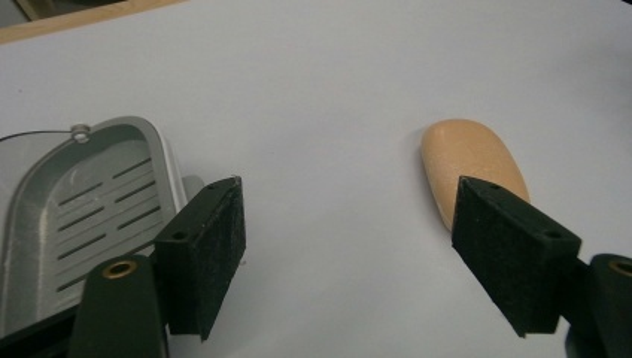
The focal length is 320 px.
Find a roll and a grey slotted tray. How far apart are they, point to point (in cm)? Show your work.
Roll: pixel (467, 160), depth: about 20.0 cm
Grey slotted tray: pixel (90, 214), depth: about 16.6 cm
Difference across the image: about 21.2 cm
Depth difference = 20.0 - 16.6 = 3.4 cm
Distance = sqrt(difference across the image^2 + depth difference^2) = sqrt(21.2^2 + 3.4^2) = 21.5 cm
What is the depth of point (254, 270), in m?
0.182
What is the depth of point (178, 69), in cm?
28.1
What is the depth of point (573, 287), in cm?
6.5
